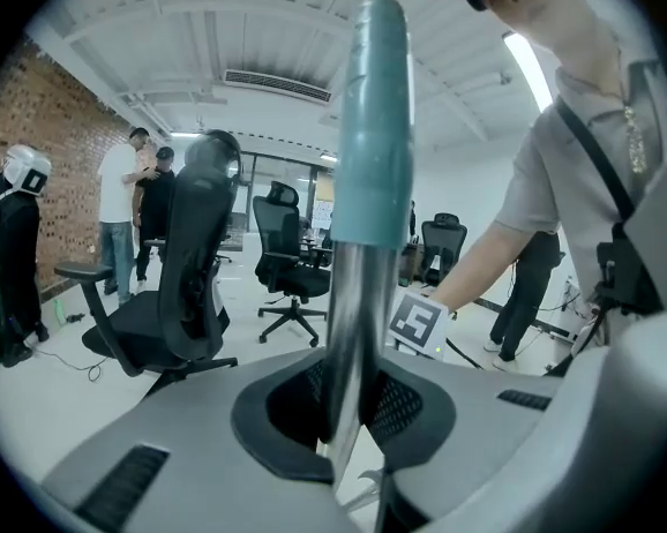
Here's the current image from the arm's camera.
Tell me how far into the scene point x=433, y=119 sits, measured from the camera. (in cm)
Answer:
206.9 cm
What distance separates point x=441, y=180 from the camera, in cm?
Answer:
290.5 cm
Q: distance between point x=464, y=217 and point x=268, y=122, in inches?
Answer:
166.2 in
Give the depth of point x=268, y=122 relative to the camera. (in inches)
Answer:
110.6 in
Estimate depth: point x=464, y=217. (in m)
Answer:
2.587 m
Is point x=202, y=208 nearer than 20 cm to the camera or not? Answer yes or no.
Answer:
no
